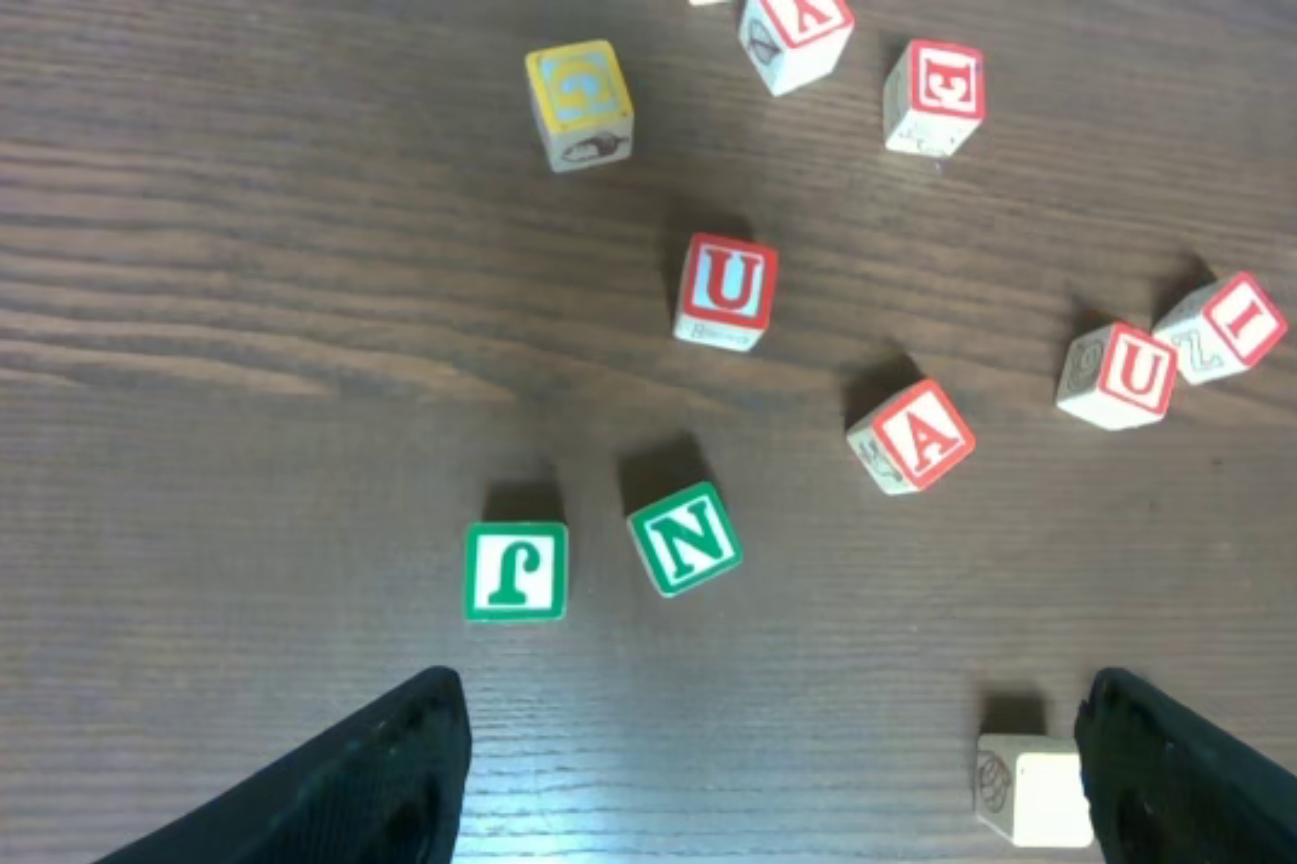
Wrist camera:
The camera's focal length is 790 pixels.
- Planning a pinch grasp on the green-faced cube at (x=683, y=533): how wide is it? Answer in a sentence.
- The physical width of the green-faced cube at (x=683, y=533) comes out to 3.1 centimeters.
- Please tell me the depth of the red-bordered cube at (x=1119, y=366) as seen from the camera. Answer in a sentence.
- The range from the camera to the red-bordered cube at (x=1119, y=366) is 29.7 centimeters.
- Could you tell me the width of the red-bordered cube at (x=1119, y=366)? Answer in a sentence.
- The real-world width of the red-bordered cube at (x=1119, y=366) is close to 3.9 centimeters.
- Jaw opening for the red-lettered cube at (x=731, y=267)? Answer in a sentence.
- The estimated width of the red-lettered cube at (x=731, y=267) is 3.1 centimeters.
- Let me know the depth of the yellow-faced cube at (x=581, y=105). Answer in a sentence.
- From the look of it, the yellow-faced cube at (x=581, y=105) is 26.6 centimeters from the camera.
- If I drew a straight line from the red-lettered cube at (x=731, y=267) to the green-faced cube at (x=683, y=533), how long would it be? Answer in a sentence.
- The distance separating the red-lettered cube at (x=731, y=267) and the green-faced cube at (x=683, y=533) is roughly 9.2 centimeters.
